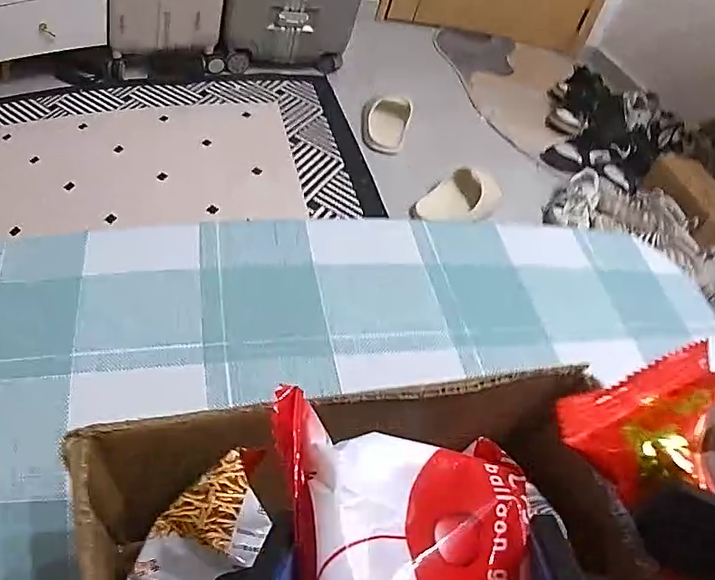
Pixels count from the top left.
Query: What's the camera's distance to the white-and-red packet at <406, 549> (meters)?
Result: I'd say 0.101 m.
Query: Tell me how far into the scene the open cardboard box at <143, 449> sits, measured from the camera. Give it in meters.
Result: Estimated at 0.203 m.
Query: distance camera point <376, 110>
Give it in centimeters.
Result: About 152.9 cm from the camera.
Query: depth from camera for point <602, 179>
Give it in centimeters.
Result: It's 163.2 cm away.
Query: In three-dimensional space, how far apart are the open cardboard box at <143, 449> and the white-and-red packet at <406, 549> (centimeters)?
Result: About 13.9 cm, straight-line.
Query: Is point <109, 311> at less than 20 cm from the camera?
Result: no
